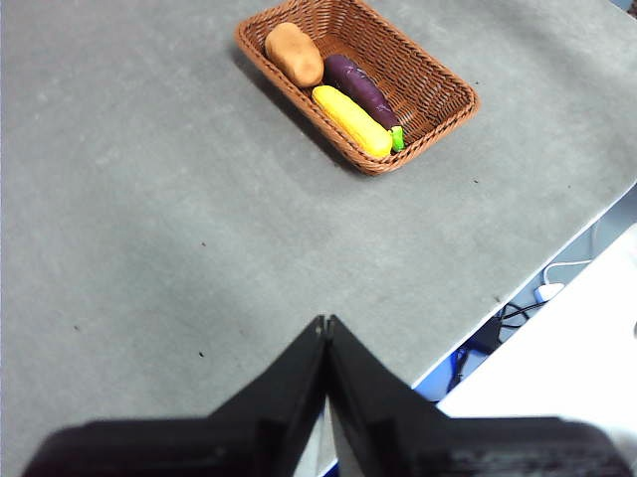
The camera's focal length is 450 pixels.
Relative to point (x=410, y=402), point (x=229, y=43) is further back by 56.8 cm.
In camera coordinates, the corn @ (x=350, y=119) has a depth of 53.9 cm.
The direct distance between the corn @ (x=350, y=119) and point (x=416, y=320) works out to 24.6 cm.
Of point (x=423, y=192) and point (x=416, y=320), the camera is closer to point (x=416, y=320).
Between point (x=49, y=244) and point (x=19, y=414), the one more in the foreground is point (x=19, y=414).
Point (x=309, y=294) lies at roughly 47.6 cm from the camera.
From point (x=49, y=244) to point (x=423, y=192) it is 42.2 cm.
